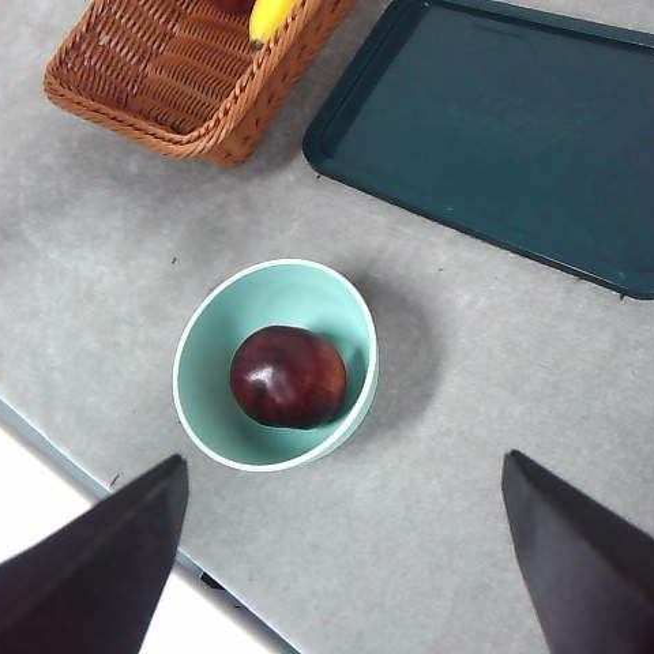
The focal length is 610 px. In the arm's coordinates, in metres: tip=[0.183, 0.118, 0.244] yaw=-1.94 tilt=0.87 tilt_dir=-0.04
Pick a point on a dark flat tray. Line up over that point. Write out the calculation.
Dark flat tray: pixel (538, 138)
Going straight down, the gripper lands at: (498, 561)
Offset right in the image: about 0.049 m
Offset up in the image: about 0.246 m
Image right, in the arm's axes = (cos(yaw), sin(yaw)) = (cos(-1.94), sin(-1.94)) = (-0.361, -0.933)
Image up, in the arm's axes = (-sin(yaw), cos(yaw)) = (0.933, -0.361)
Move = offset right * image right + offset up * image up = 0.049 * (-0.361, -0.933) + 0.246 * (0.933, -0.361) = (0.212, -0.135) m
Target = tip + move = (0.183, 0.118) + (0.212, -0.135) = (0.395, -0.017) m
Distance to move = sqrt(0.212^2 + (-0.135)^2) = 0.251 m
Lined up already (within 0.02 m)? 0.251 >= 0.02, so no
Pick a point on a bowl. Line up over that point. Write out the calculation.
Bowl: pixel (206, 368)
Going straight down, the gripper lands at: (498, 561)
Offset right in the image: about -0.151 m
Offset up in the image: about 0.102 m
Image right, in the arm's axes = (cos(yaw), sin(yaw)) = (cos(-1.94), sin(-1.94)) = (-0.361, -0.933)
Image up, in the arm's axes = (-sin(yaw), cos(yaw)) = (0.933, -0.361)
Move = offset right * image right + offset up * image up = -0.151 * (-0.361, -0.933) + 0.102 * (0.933, -0.361) = (0.150, 0.104) m
Target = tip + move = (0.183, 0.118) + (0.150, 0.104) = (0.333, 0.222) m
Distance to move = sqrt(0.150^2 + 0.104^2) = 0.183 m
Lined up already (within 0.02 m)? 0.183 >= 0.02, so no
